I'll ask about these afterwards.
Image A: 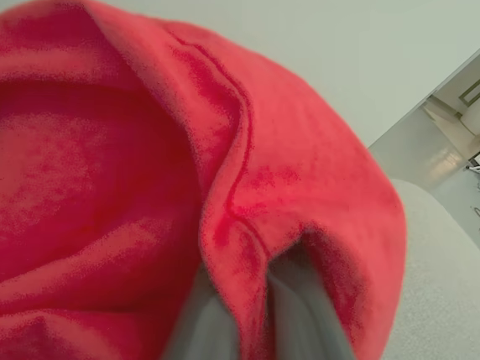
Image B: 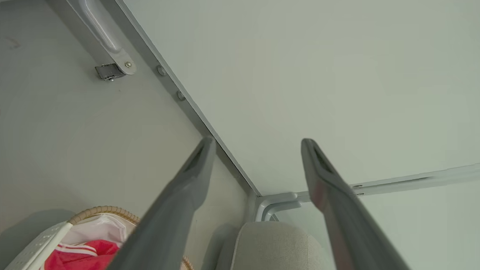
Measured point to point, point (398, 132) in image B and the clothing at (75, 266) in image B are 79.7cm apart.
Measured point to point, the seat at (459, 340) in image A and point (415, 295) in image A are 7.2cm apart.
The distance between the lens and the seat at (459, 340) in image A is 47.0cm.
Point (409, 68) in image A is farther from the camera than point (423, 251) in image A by 36.1cm.
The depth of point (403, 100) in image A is 103.8cm.
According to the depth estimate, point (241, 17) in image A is 62.7cm from the camera.
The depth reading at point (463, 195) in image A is 293.7cm.
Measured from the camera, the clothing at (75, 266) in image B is 30.5cm away.
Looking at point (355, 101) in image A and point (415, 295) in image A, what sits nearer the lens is point (415, 295) in image A.
